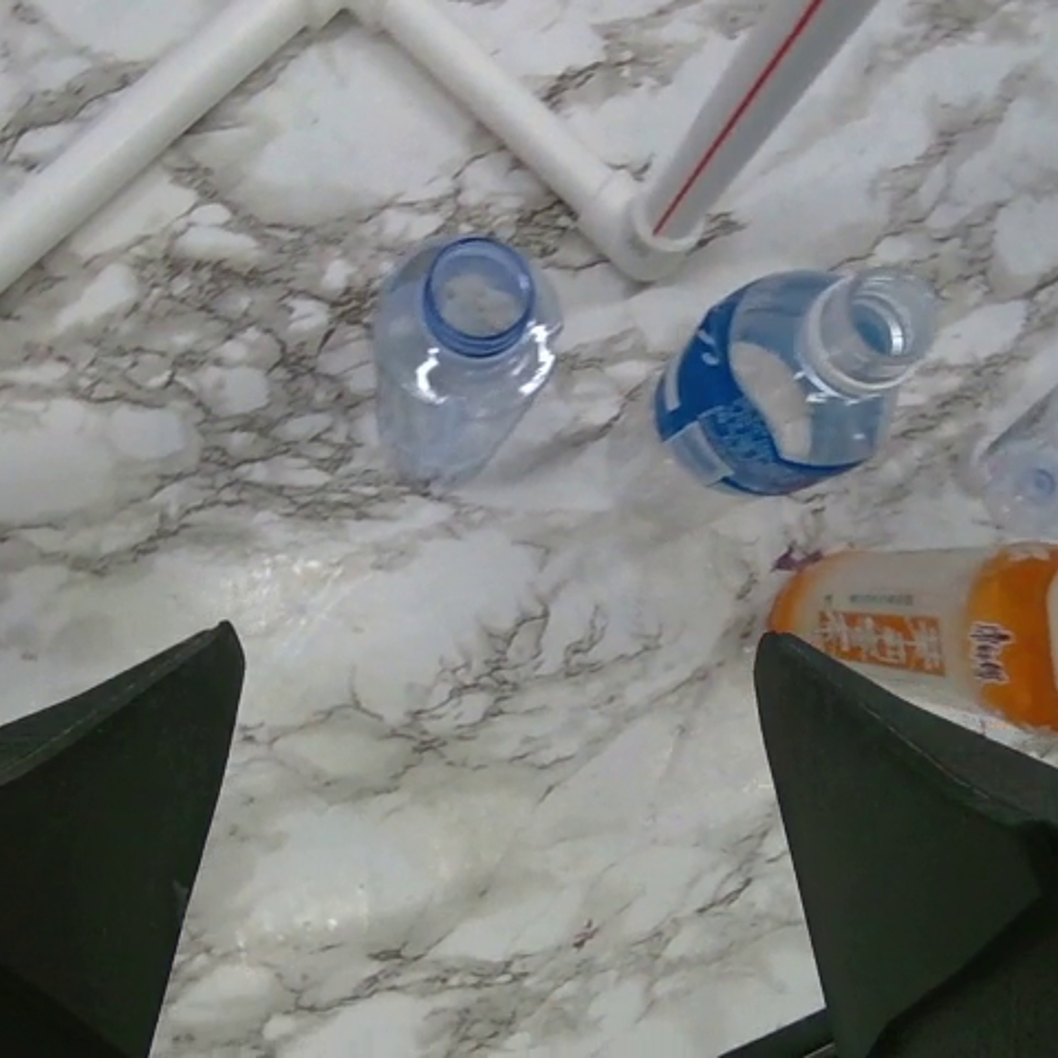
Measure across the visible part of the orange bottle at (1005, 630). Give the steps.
Real size ≈ 5.3 cm
Edge pixels: (993, 712), (1019, 545)
Apparent size = √((1019 − 993)² + (712 − 545)²) = 169 px
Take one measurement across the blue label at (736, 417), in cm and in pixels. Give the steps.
Real size ≈ 5.8 cm
Edge pixels: (688, 345), (788, 493)
Apparent size = √((788 − 688)² + (493 − 345)²) = 179 px
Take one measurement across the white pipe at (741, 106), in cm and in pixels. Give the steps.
Real size ≈ 2.3 cm
Edge pixels: (716, 86), (772, 130)
Apparent size = √((772 − 716)² + (130 − 86)²) = 71 px
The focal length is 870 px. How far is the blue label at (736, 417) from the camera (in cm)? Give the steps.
Distance from the camera = focal length × real size / apparent size = 870 × 5.8 / 179 = 28.2 cm
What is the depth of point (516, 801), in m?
0.393
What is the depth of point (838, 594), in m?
0.356
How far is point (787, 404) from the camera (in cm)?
24.2
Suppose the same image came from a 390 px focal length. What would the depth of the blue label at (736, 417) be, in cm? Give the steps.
Distance from the camera = focal length × real size / apparent size = 390 × 5.8 / 179 = 12.6 cm
